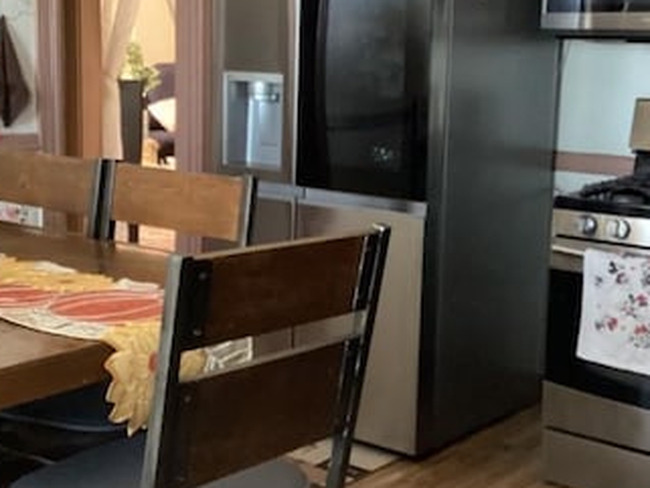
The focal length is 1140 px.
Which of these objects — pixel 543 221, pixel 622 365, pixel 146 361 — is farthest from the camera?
pixel 543 221

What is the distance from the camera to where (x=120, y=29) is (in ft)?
22.7

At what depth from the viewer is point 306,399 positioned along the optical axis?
176 cm

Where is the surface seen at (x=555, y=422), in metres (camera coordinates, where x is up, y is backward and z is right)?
(-0.52, -3.33, 0.67)

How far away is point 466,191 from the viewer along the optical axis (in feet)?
11.5

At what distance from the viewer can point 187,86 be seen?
4929 mm

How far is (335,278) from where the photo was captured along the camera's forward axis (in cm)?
173

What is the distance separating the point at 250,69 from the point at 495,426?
1.46 meters

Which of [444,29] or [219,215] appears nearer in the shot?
[219,215]

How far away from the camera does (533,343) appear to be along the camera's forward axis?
4.01 m

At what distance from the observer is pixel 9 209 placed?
4.22m

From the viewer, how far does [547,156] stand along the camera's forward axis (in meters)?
3.93

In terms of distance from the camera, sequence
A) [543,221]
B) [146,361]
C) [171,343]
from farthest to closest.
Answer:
[543,221] > [146,361] > [171,343]

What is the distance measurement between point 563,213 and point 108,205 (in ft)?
4.29

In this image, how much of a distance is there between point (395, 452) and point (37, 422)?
1532 mm

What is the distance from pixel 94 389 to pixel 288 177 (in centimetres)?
148

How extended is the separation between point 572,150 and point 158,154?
3809 millimetres

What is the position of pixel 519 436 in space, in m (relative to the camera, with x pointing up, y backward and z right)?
(-0.64, -3.78, 0.65)

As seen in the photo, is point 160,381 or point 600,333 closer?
point 160,381

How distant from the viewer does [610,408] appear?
321 centimetres

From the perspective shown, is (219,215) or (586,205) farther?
(586,205)

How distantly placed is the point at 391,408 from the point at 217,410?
2.01m

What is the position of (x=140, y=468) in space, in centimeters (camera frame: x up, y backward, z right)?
(-38, -191, -31)
